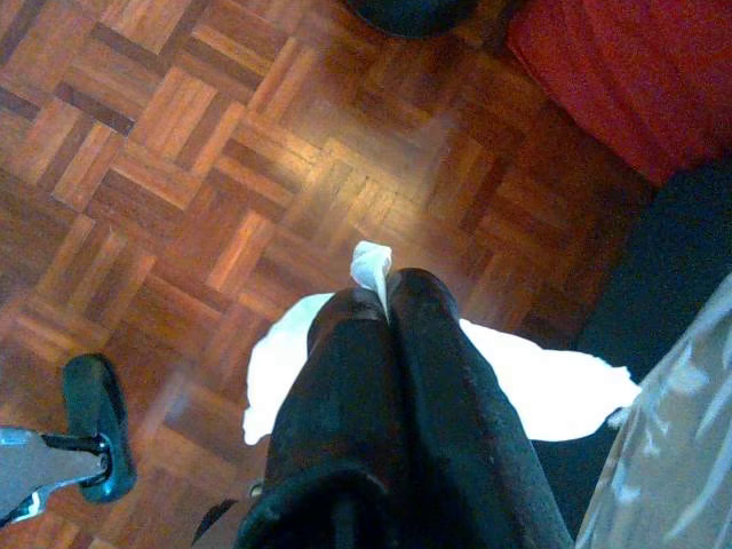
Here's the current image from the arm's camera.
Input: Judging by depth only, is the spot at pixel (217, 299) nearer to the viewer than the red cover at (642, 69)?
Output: no
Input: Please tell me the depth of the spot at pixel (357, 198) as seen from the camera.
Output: ~67.8 cm
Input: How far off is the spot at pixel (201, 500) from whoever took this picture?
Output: ~65.2 cm
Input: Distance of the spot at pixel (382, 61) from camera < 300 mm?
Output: no
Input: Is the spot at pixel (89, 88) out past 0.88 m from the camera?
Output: no
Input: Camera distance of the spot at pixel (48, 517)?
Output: ~64.8 cm
